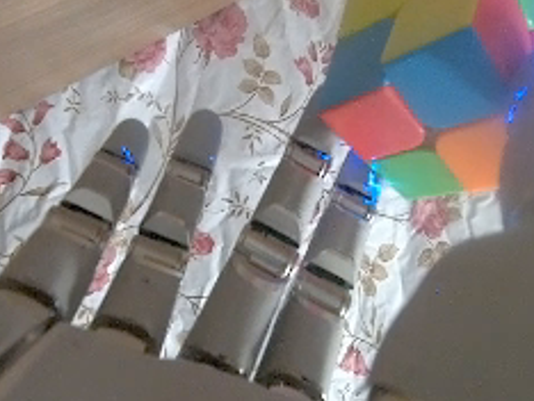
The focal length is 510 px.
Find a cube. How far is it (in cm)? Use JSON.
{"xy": [459, 44], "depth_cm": 11.4}
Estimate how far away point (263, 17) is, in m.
0.55
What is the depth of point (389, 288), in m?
0.57
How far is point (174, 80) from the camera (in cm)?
53.0
